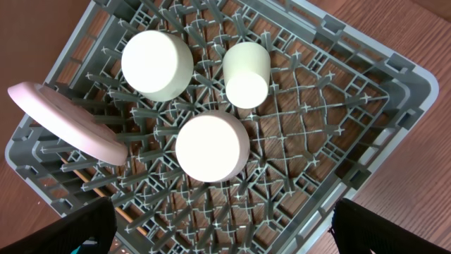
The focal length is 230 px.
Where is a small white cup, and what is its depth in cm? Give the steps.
Pixel: (157, 63)
Endpoints: (128, 42), (187, 85)
Apparent span = sqrt((187 - 128)^2 + (85 - 42)^2) = 73 px
Actual span ≈ 11.3 cm
Distance from the camera = focal length * actual span / apparent span = 230 * 11.3 / 73 = 35.6 cm
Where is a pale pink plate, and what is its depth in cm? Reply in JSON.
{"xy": [63, 117], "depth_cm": 27.6}
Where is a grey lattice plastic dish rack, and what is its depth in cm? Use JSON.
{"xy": [284, 202], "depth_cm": 39.4}
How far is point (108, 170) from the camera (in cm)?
47.2
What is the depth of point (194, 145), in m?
0.340
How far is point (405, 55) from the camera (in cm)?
36.1
